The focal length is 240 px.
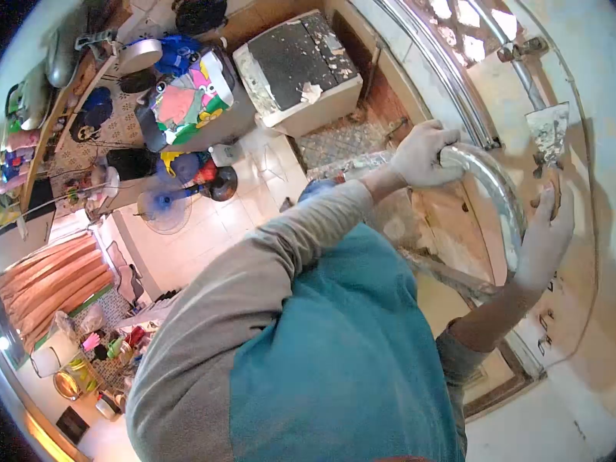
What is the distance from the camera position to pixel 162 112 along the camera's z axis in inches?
42.75

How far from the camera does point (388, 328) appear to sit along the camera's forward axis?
0.844 feet

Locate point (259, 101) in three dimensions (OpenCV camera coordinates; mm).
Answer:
(-262, -664, 1079)

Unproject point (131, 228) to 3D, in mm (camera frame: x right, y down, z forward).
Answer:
(-2045, -18, 2175)

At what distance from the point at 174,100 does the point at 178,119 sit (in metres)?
0.127

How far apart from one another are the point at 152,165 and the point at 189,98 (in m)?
0.755

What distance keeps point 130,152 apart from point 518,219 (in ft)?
6.725

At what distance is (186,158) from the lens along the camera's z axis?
5.337 feet

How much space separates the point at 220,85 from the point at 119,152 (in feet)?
3.270

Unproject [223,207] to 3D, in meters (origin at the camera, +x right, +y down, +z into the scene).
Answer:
(-0.825, -0.222, 2.207)

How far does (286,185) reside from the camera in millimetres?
1948

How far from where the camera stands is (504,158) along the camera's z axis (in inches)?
19.42

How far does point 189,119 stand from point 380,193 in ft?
4.009

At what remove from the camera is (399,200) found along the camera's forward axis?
2.231ft

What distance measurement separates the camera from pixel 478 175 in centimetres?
21.1

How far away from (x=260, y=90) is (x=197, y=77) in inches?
15.50

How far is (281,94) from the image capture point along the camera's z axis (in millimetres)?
1042

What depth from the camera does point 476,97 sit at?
1.612ft
